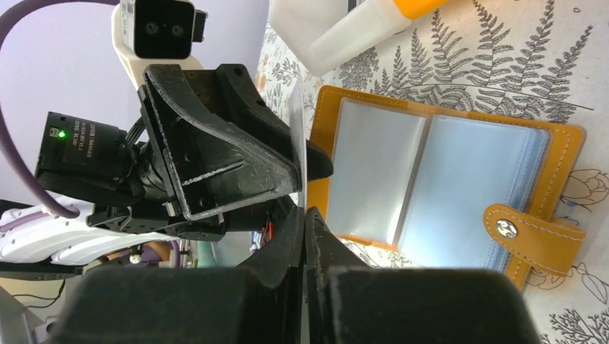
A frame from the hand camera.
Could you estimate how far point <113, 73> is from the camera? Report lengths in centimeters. 55.3
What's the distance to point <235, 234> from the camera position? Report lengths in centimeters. 58.8
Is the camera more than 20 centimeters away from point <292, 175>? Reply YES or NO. NO
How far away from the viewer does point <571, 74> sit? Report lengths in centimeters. 14.2
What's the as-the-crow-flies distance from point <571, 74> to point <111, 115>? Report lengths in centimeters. 66.1
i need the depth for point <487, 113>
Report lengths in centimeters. 17.6
